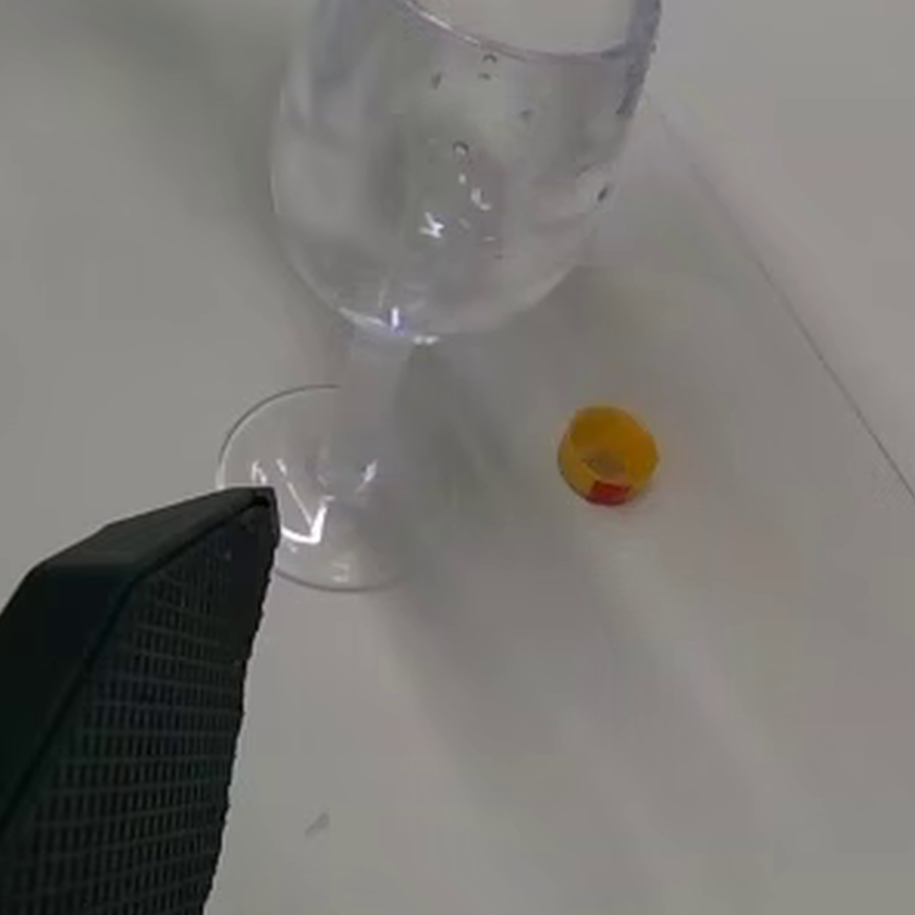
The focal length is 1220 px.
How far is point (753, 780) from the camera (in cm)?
33.2
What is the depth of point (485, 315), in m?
0.260
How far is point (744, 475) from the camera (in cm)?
39.8
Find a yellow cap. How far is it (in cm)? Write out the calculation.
Position in the image: (608, 457)
Edges: (565, 435), (651, 478)
Span in pixels = √((651 - 565)² + (478 - 435)²) = 96 px
True span ≈ 2.9 cm
Distance = focal length · true span / span in pixels = 1220 · 2.9 / 96 = 36.9 cm
